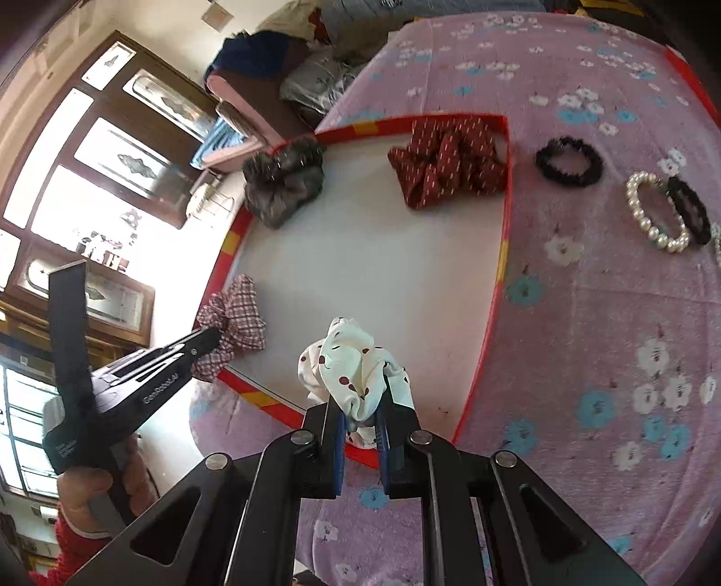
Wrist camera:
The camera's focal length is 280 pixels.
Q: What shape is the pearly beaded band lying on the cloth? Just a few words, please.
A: A round ring
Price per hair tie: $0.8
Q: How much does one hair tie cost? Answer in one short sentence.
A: One hair tie costs $0.8.
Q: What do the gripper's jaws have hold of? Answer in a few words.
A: A white spotted scrunchie
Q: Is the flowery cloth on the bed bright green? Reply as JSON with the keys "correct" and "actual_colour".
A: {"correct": false, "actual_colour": "pinkish purple"}
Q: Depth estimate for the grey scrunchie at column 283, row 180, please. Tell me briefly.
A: The camera is separated from the grey scrunchie at column 283, row 180 by 23 centimetres.
